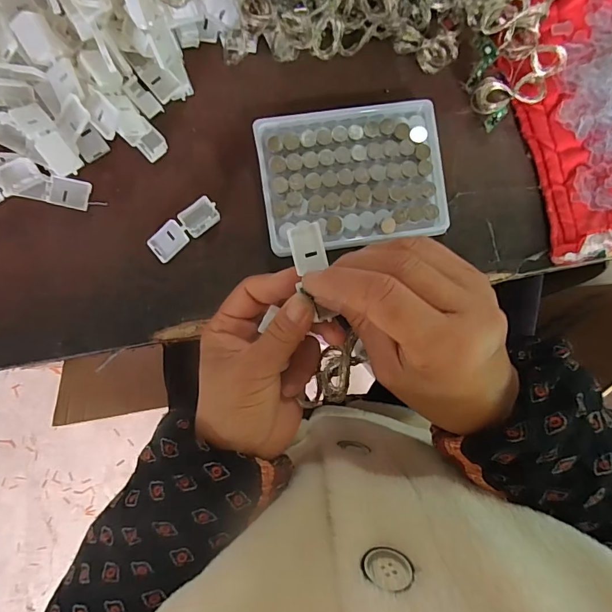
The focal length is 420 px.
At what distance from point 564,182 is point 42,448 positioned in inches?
44.76

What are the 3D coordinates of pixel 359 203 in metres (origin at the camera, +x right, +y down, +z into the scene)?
(0.039, -0.074, 0.303)

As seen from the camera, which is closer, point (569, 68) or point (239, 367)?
point (239, 367)

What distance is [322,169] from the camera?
11.85 inches

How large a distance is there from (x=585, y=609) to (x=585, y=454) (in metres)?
0.076

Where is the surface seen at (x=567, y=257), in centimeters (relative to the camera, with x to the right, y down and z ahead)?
(20.2, -3.7, 32.2)

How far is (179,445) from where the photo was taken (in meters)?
0.241

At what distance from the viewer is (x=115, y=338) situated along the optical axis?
0.306m

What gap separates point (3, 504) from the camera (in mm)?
979

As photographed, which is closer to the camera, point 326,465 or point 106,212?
point 326,465

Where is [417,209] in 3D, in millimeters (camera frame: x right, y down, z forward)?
(80, -69, 299)

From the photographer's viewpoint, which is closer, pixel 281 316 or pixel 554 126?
pixel 281 316

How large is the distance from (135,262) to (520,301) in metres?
0.404

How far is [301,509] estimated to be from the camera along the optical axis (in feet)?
0.771

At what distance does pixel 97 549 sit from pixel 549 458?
10.74 inches

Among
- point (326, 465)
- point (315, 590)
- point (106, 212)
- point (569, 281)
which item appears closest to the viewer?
point (315, 590)

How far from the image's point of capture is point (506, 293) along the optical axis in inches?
18.45

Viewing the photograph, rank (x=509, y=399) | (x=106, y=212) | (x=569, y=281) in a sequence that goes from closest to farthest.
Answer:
(x=509, y=399), (x=106, y=212), (x=569, y=281)

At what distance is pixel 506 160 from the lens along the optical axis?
0.325 metres

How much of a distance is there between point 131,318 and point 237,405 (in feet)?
0.405

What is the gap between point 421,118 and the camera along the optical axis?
0.307 m

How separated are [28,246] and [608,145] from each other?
0.443m

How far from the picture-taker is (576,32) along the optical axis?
32.2 cm
